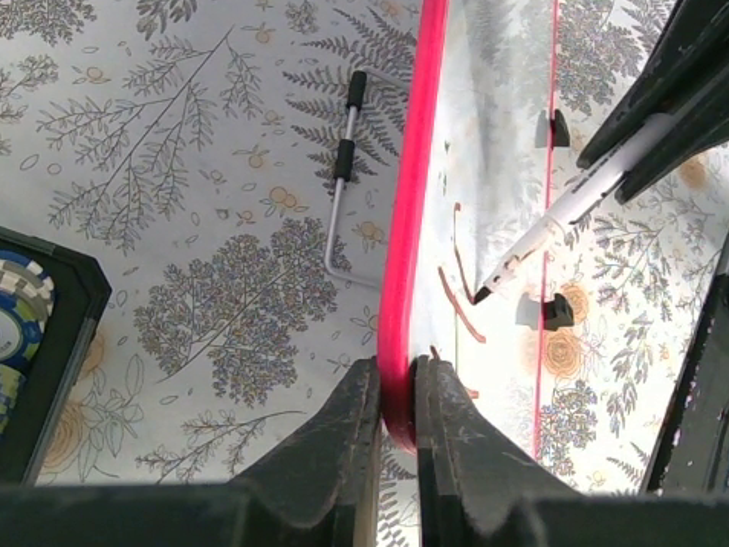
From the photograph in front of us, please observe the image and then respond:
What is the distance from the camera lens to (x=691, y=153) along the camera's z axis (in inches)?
7.59

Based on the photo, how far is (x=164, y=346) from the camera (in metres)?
0.344

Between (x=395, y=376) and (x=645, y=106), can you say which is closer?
(x=395, y=376)

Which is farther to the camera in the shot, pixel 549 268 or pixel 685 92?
pixel 549 268

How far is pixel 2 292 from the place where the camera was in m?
0.263

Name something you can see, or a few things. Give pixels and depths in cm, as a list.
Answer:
- black case [78, 295]: 28.7 cm

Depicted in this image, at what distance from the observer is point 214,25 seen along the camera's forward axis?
0.413 meters

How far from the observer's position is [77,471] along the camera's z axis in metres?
0.310

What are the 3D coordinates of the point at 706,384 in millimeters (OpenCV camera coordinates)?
(281, 91, 513)

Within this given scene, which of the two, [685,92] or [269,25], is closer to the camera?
[685,92]

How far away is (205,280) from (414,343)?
24.5 cm

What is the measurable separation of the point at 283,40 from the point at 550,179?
21.7 centimetres

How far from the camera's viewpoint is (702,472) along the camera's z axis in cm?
48.2

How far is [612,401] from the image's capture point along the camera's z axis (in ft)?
1.529

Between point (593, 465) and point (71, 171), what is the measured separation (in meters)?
0.372

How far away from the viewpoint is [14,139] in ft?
1.127

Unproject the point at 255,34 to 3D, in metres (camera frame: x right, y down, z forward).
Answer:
(-0.067, -0.151, 0.424)

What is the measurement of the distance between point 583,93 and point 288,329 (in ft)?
1.135
